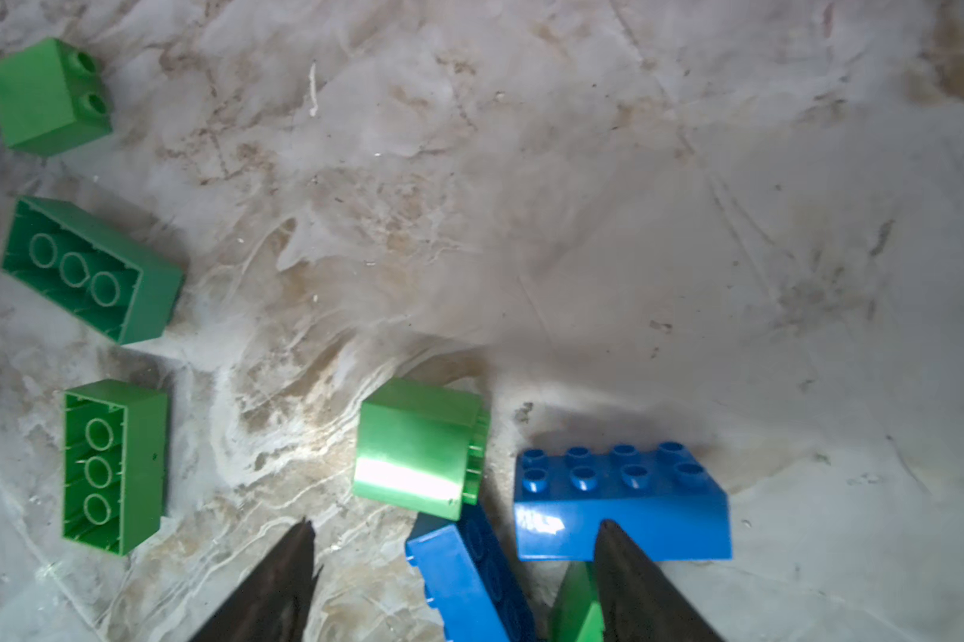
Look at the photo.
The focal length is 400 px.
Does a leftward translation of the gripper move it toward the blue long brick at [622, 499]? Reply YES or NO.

NO.

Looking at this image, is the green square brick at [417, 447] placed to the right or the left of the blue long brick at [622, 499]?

left

